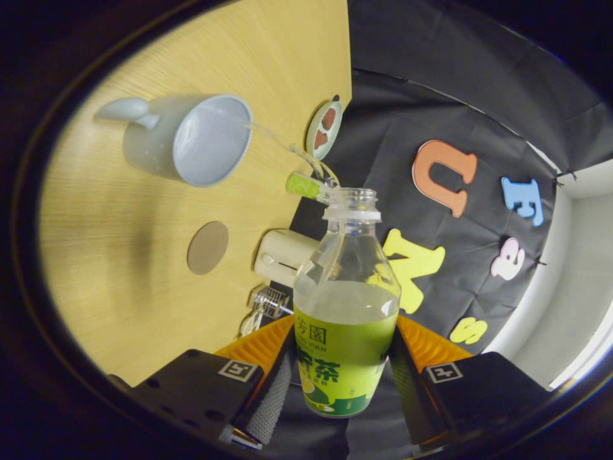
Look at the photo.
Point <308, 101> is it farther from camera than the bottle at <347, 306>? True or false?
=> true
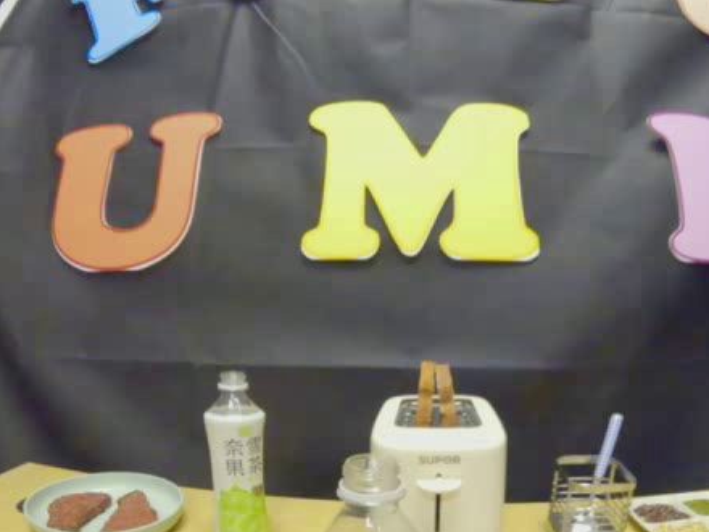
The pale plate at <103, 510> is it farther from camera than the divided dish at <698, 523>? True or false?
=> true
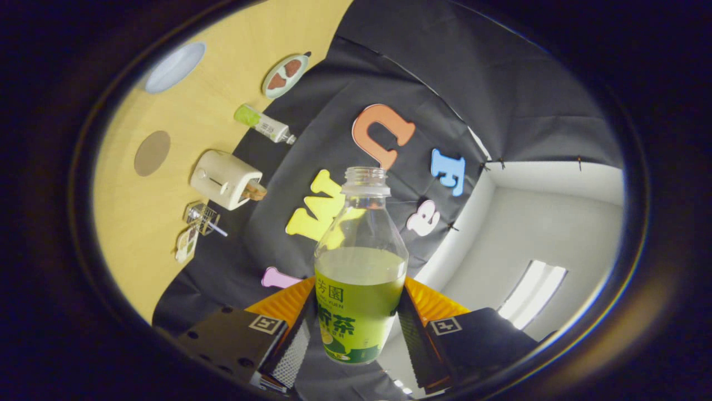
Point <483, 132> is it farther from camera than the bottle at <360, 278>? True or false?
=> true
